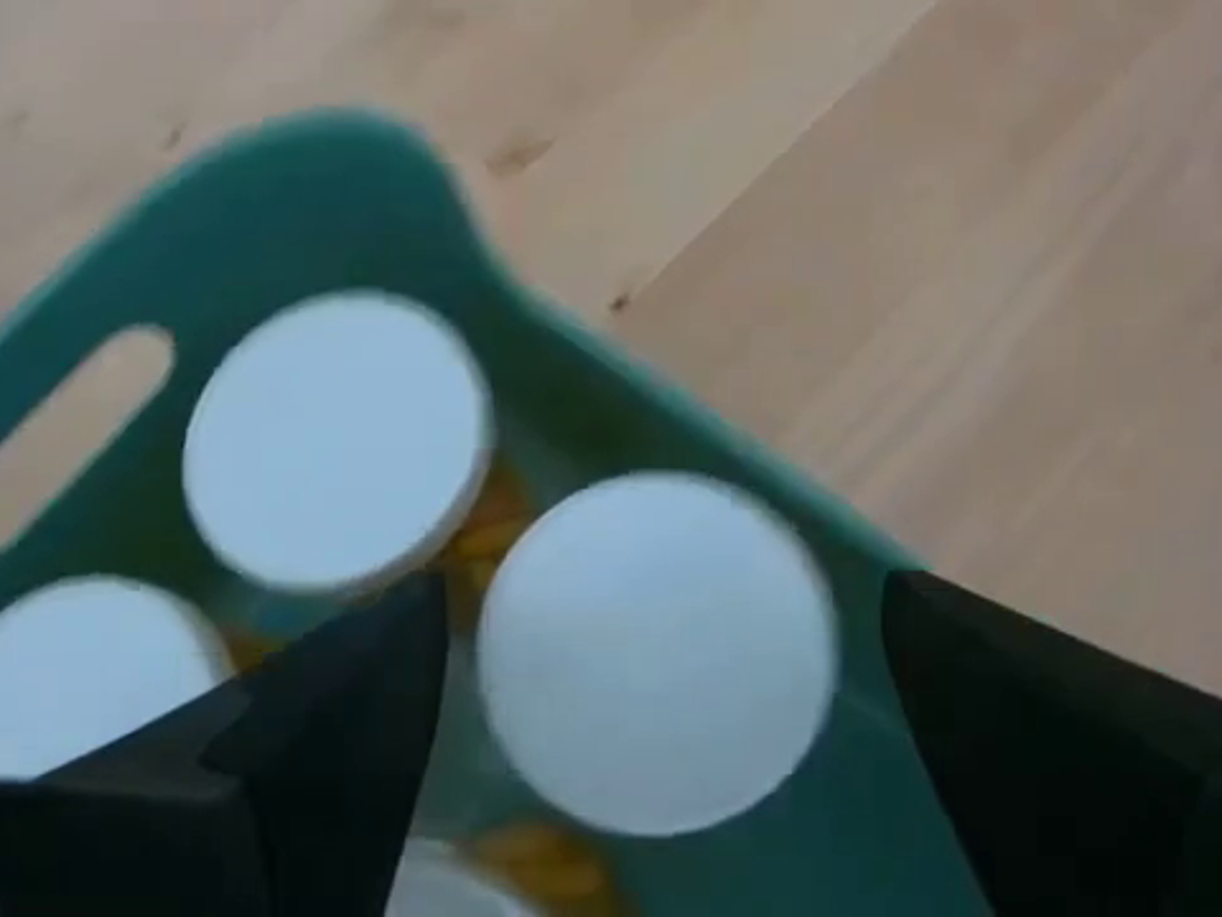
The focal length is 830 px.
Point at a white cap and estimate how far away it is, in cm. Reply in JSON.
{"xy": [658, 622], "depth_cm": 10.0}
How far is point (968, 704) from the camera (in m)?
0.086
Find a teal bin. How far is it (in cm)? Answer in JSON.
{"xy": [314, 207], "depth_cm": 12.6}
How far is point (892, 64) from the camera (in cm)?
20.2
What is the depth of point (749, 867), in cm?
15.3
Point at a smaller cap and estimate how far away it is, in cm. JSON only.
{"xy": [98, 650], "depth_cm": 10.5}
